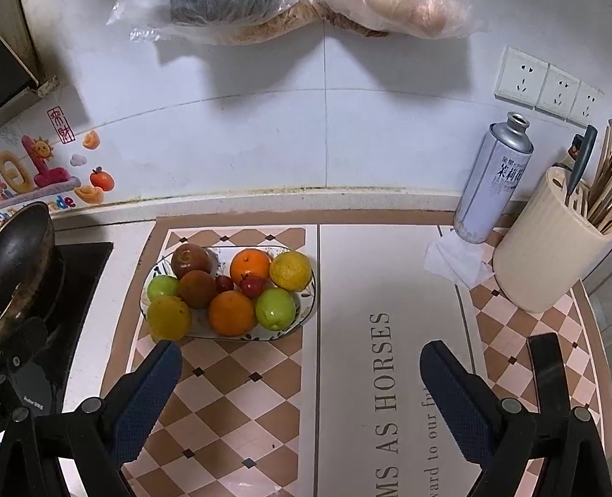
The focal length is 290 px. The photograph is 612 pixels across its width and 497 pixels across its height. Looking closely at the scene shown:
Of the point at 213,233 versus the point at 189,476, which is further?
the point at 213,233

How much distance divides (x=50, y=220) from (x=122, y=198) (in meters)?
0.176

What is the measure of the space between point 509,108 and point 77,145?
0.758 metres

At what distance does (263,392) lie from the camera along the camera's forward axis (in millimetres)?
348

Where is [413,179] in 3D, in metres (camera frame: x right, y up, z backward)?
(0.193, 0.125, -0.492)

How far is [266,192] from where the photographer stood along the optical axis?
0.518m

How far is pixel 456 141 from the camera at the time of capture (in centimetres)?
42.1

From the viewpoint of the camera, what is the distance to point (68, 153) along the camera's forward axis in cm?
41.3

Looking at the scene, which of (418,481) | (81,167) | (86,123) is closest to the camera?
(418,481)

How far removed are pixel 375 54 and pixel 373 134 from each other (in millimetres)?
132

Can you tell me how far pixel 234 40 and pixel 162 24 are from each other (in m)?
0.103

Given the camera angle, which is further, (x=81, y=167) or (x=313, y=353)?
(x=81, y=167)

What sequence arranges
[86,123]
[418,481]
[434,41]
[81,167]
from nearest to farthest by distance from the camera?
1. [418,481]
2. [434,41]
3. [86,123]
4. [81,167]

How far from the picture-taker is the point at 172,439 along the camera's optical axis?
0.302 metres

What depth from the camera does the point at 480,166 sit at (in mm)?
394

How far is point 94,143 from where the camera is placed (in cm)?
40.8

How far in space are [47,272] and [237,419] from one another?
1.312ft

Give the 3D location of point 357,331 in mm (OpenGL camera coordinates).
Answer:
(72, -116, -396)

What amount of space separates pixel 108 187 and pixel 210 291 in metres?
0.351

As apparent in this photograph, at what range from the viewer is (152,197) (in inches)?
20.78

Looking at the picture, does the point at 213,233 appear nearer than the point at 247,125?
No

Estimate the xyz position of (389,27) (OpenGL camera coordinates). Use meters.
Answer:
(0.084, 0.222, -0.223)

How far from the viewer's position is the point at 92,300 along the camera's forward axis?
44.1 cm
